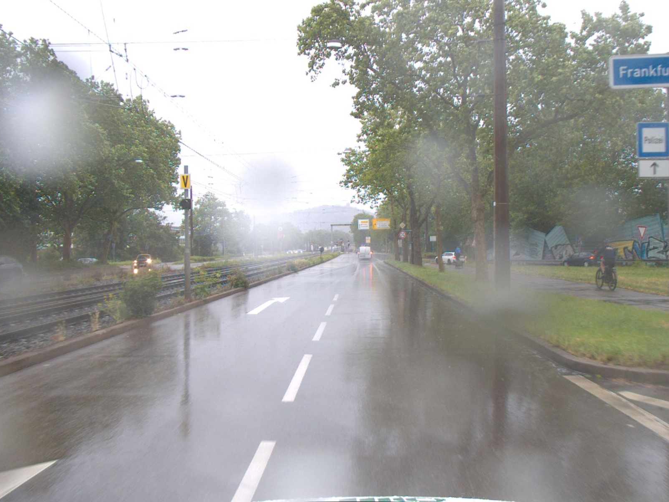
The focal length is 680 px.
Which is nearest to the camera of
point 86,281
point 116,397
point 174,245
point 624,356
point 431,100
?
point 116,397

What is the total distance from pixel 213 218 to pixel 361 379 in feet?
39.1

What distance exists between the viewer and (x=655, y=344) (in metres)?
8.42

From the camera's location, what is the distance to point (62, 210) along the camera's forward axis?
6471cm

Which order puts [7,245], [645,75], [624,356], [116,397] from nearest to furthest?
[116,397], [624,356], [645,75], [7,245]

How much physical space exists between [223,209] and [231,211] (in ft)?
0.83

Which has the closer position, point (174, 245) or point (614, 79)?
point (614, 79)

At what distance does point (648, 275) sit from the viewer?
27.9 feet

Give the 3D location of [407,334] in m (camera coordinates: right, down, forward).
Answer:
(6.42, 7.05, 59.62)

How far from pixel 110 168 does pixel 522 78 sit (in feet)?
181

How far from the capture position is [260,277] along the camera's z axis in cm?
3091

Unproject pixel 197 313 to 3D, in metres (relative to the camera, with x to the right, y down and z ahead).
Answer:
(-3.75, 1.64, 18.72)

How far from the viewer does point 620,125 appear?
867 inches

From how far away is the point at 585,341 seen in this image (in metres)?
9.15

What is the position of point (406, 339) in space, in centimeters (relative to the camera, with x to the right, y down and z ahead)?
(640, 743, 5963)

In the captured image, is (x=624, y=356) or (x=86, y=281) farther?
(x=86, y=281)

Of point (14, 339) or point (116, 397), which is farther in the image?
point (14, 339)

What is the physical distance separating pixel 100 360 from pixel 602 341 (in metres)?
6.79

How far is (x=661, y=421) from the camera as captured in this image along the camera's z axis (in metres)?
7.55

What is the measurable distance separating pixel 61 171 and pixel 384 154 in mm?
25267

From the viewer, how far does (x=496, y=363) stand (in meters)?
8.86

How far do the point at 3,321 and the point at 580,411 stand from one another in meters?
11.7

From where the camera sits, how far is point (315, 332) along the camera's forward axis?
491 inches
